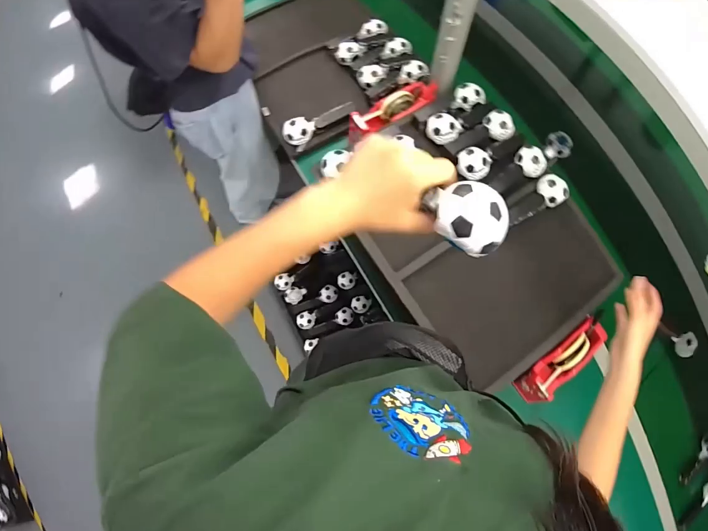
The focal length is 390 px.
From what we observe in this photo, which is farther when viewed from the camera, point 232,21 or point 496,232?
point 232,21

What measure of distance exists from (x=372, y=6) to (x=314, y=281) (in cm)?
101.1

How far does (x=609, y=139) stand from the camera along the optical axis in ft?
3.044

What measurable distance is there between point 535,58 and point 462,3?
62.4 centimetres

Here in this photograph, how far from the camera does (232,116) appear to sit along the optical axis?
0.802m

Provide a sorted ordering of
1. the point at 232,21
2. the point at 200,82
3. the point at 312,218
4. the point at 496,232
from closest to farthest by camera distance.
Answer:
the point at 496,232
the point at 312,218
the point at 232,21
the point at 200,82

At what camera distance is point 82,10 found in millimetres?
399

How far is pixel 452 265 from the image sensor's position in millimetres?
658

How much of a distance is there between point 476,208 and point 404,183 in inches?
2.57

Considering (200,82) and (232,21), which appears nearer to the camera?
(232,21)

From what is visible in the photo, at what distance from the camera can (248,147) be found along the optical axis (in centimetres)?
91.6

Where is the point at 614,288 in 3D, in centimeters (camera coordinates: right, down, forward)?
(55.0, 4.9, 68.0)

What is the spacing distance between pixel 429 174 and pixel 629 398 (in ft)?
1.340

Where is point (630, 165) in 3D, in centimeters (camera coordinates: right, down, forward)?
(81.5, -28.8, 89.5)

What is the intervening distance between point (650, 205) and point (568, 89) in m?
0.431

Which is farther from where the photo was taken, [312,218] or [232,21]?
[232,21]

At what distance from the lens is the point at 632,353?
16.22 inches

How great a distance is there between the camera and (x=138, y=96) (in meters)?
0.719

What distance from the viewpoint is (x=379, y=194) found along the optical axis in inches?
12.86

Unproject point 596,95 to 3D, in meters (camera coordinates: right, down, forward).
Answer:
(0.931, -0.643, 1.159)

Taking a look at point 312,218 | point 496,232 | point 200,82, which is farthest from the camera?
point 200,82

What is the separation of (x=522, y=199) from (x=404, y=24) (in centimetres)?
79.2

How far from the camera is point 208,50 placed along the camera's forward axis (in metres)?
0.486
